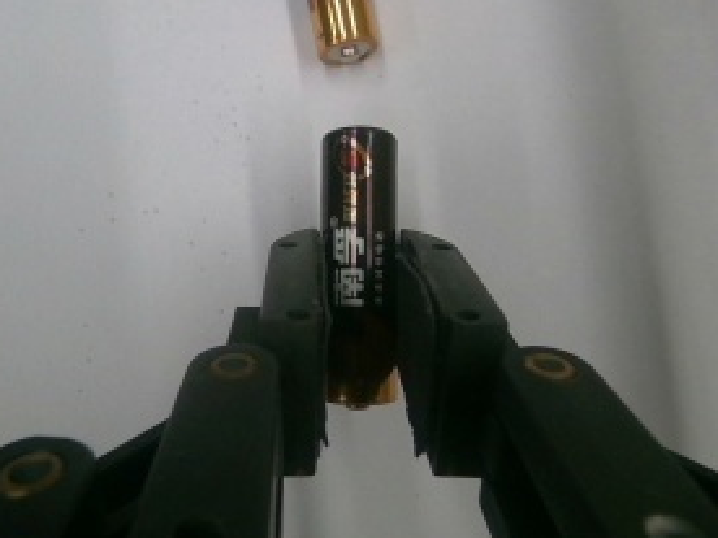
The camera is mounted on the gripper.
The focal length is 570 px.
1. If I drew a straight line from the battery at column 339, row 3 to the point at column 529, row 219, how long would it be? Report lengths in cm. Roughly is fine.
Around 7 centimetres
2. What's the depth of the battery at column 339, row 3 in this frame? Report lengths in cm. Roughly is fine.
Around 13 centimetres
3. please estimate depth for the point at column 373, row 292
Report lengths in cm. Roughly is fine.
Around 10 centimetres
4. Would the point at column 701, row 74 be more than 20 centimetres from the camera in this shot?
No
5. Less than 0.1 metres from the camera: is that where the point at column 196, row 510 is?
Yes
